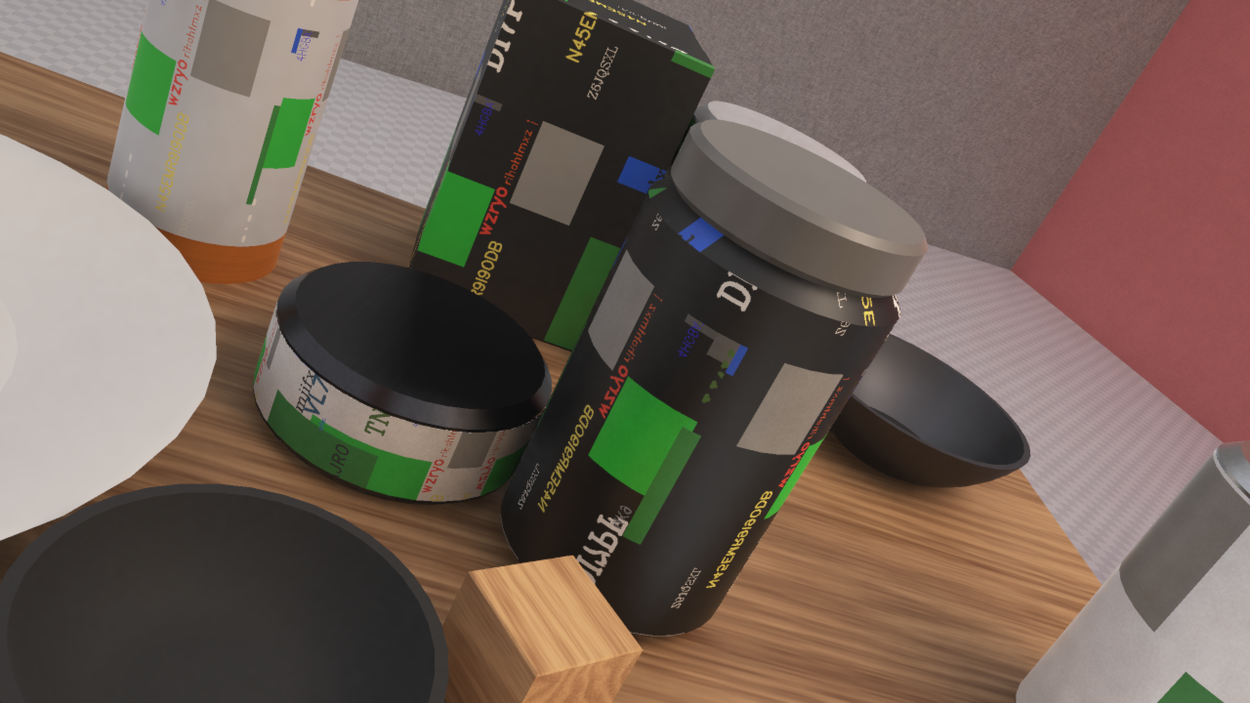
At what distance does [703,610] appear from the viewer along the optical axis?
28.6 centimetres

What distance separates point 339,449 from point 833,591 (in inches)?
6.78

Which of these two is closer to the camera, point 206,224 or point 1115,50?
point 206,224

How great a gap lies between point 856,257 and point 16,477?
0.190 m

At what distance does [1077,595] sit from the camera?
1.390ft

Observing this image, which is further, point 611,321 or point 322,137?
point 322,137

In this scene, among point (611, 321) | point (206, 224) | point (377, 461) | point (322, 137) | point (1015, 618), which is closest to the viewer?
point (611, 321)

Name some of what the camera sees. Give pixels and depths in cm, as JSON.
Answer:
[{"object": "bowl", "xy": [933, 418], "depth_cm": 49.0}, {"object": "box", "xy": [559, 155], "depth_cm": 37.5}]

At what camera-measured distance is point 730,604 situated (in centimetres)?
31.8

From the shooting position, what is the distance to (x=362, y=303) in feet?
1.005

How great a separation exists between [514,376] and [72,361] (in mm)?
118

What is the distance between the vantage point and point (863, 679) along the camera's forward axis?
0.314 m

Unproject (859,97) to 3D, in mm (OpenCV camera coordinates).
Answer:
(751, -814, 3297)

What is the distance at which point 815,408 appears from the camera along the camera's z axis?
25.2 centimetres

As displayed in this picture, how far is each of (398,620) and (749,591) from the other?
0.444ft

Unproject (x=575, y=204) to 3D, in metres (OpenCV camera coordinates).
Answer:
(-0.018, -0.055, 0.385)

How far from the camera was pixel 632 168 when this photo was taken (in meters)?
0.380

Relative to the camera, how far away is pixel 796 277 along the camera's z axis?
0.235 m
